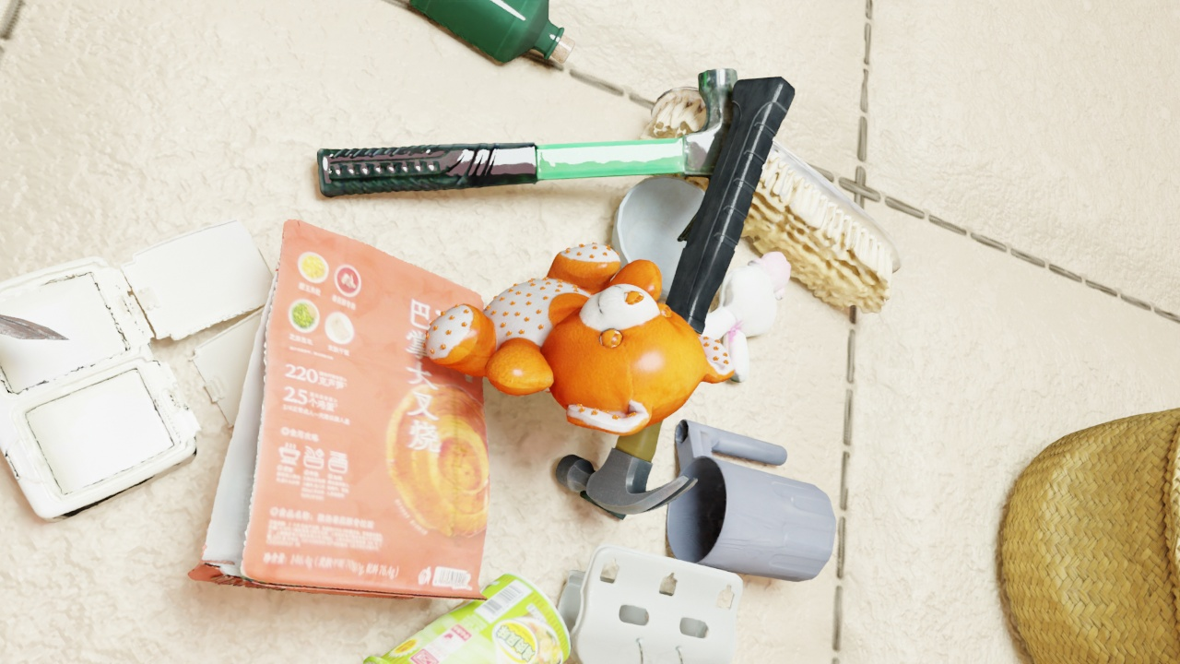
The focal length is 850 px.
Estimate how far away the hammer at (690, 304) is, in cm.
60.8
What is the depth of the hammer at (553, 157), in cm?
63.7
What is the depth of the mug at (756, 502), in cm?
67.0
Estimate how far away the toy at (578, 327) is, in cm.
55.1
